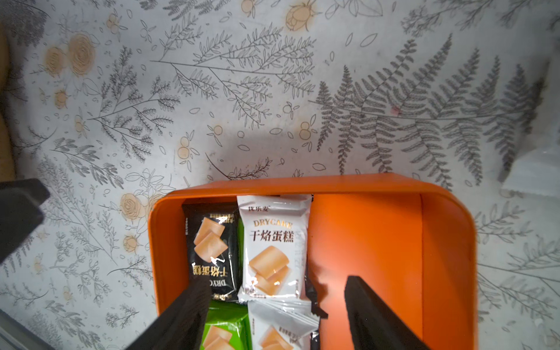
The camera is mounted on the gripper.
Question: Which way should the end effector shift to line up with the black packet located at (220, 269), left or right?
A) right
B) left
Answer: B)

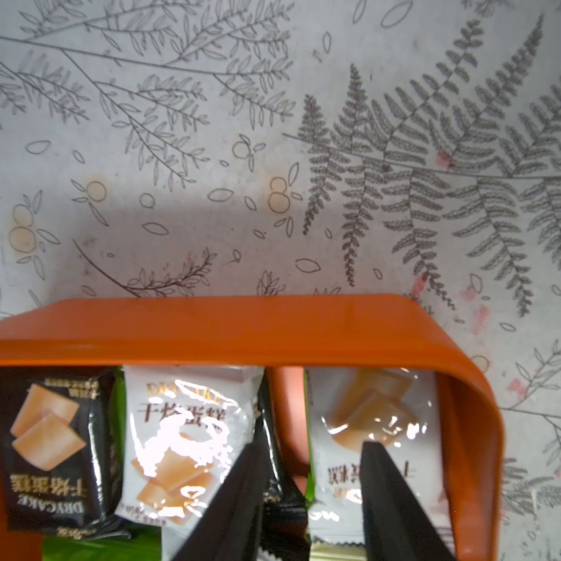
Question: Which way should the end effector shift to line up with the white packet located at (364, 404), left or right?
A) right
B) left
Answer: A)

